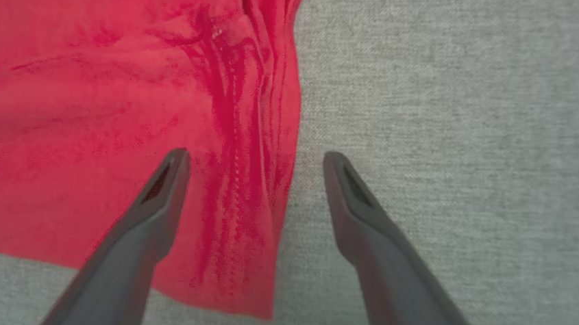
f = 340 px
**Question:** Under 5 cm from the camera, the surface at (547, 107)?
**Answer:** no

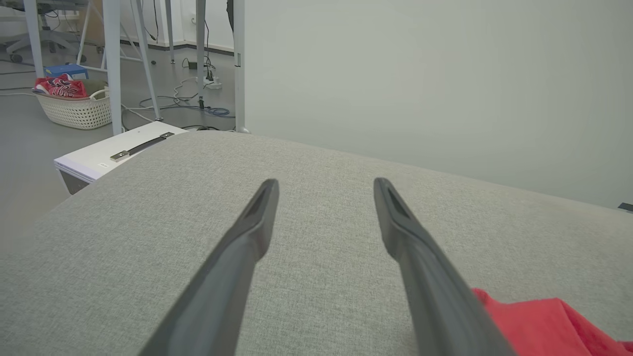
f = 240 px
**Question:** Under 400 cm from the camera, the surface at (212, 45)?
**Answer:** yes

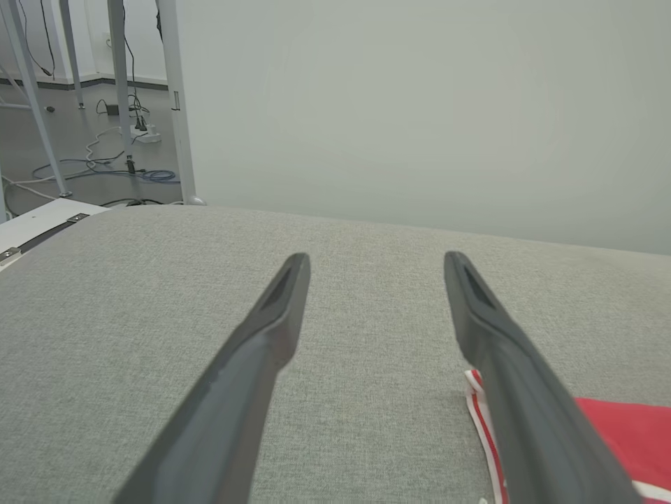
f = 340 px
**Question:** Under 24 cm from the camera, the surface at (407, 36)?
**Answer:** no

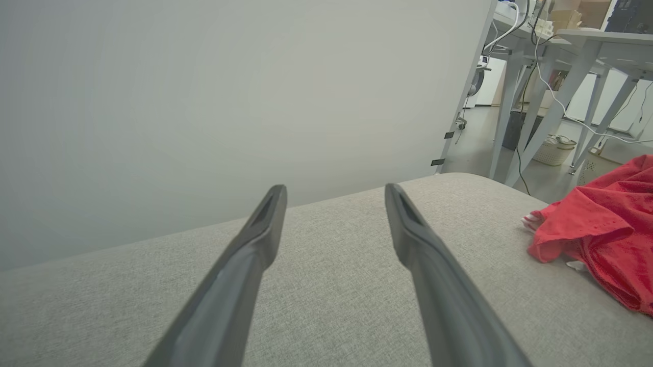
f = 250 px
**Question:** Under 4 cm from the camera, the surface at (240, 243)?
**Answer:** no

